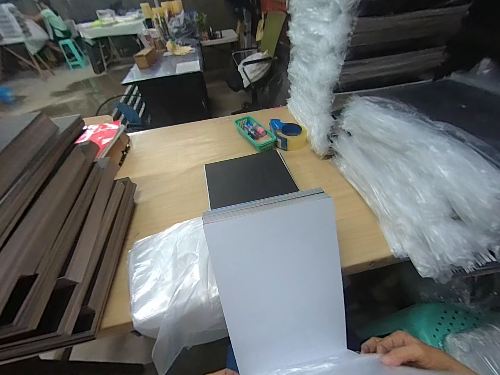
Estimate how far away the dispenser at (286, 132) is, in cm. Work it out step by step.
Endpoints: (270, 130), (306, 130)
Physical size ≈ 13.9 cm
Size in the image = 306 − 270 = 36 px
Focal length ≈ 220 px
Depth = focal length × physical size ÷ size in the image = 220 × 13.9 ÷ 36 = 84.9 cm
